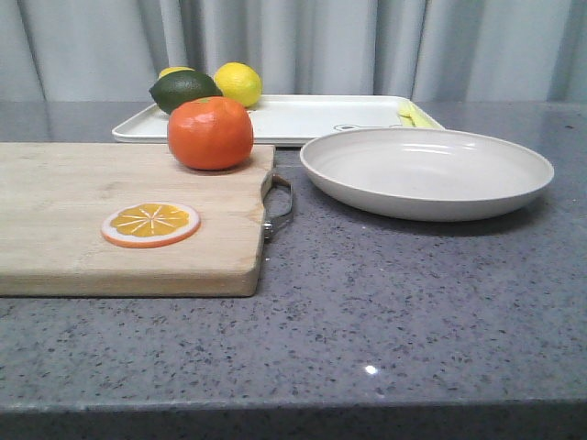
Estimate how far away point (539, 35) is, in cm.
73.8
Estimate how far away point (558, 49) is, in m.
0.746
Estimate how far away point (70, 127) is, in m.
0.792
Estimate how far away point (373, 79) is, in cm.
78.2
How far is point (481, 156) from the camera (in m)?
0.422
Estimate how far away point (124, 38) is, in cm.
71.1
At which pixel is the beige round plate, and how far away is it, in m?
(482, 171), 0.406 m
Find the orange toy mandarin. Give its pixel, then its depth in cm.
(206, 132), 34.3 cm
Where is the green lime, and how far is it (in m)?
(172, 89), 0.575 m
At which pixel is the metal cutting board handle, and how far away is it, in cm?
(272, 180), 38.0 cm
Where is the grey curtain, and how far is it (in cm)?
(51, 50), 74.1 cm
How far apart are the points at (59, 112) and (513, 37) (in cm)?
77.9
